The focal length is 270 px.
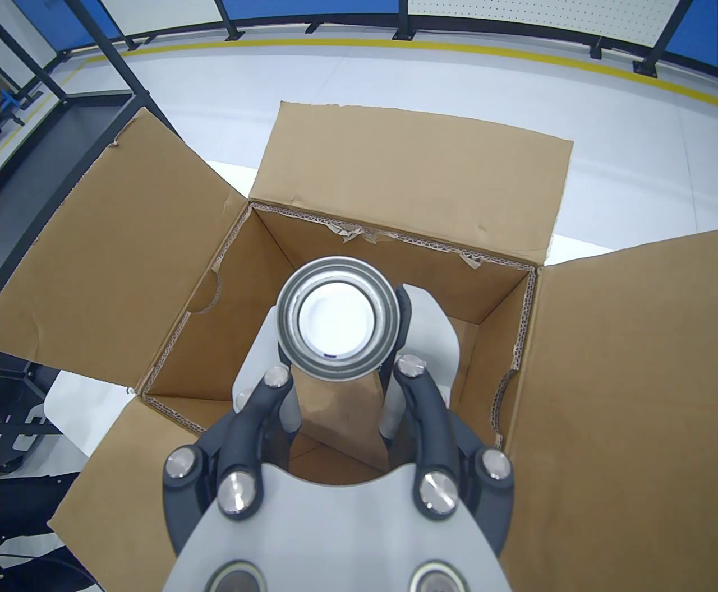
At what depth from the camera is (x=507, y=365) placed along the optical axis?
0.217 m

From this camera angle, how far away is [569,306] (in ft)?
0.602

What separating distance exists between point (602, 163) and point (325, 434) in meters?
1.676

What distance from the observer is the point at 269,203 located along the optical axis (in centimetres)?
29.6

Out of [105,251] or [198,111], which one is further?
[198,111]

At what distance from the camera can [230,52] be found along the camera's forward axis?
1.861 metres

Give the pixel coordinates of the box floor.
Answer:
(342, 410)

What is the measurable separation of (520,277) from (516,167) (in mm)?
100

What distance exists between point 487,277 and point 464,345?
0.403 feet

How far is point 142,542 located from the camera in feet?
0.578

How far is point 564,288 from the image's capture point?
19.5cm

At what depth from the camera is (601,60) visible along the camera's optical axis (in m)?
1.407

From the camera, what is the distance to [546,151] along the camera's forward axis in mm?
234

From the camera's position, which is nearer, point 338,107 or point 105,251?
point 105,251

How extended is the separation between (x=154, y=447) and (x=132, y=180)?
0.222 meters

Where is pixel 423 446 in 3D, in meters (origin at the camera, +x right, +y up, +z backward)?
(0.018, -0.038, -0.068)

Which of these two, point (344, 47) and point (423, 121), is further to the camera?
point (344, 47)

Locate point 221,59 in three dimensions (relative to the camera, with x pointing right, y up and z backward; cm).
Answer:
(-95.7, 173.9, -184.4)
